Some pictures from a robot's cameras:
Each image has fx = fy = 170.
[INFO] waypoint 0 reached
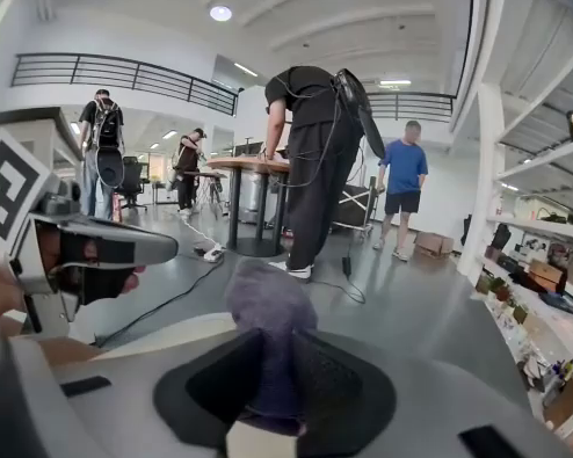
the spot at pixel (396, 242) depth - 2.77 meters
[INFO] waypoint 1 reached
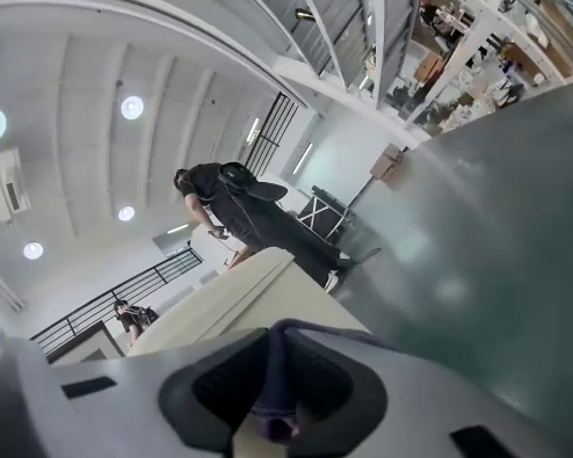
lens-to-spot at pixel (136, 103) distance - 2.59 meters
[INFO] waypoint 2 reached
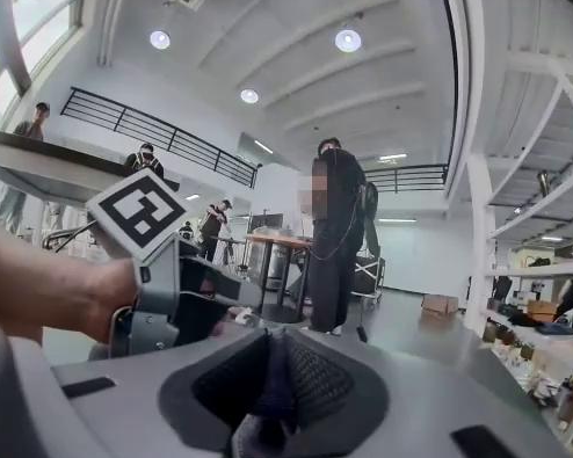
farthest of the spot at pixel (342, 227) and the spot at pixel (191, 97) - the spot at pixel (191, 97)
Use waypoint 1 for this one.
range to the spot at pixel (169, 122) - 4.50 meters
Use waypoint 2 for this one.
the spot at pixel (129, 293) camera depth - 0.10 meters
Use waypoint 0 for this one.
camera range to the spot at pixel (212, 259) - 1.22 meters
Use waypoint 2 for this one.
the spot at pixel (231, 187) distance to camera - 5.60 meters
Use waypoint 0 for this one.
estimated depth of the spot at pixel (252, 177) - 2.51 meters
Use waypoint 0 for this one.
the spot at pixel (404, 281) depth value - 1.31 meters
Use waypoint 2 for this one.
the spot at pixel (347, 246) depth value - 1.20 meters
